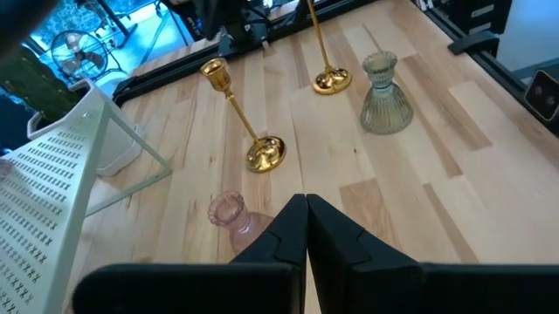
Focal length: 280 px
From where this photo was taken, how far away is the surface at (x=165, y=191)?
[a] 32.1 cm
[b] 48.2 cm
[b] 48.2 cm
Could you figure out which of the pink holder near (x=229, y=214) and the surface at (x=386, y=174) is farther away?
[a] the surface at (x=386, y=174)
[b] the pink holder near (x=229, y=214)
[a] the surface at (x=386, y=174)
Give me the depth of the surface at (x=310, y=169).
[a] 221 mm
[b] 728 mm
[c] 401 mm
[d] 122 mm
[c] 401 mm
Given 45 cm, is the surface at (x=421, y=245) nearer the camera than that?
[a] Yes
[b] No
[a] Yes
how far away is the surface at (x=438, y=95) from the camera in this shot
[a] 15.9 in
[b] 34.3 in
[a] 15.9 in
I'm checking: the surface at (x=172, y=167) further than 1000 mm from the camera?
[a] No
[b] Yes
[a] No
